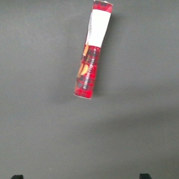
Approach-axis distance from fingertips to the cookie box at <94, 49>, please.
Looks like 29cm.
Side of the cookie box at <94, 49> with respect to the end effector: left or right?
Confirmed: right.
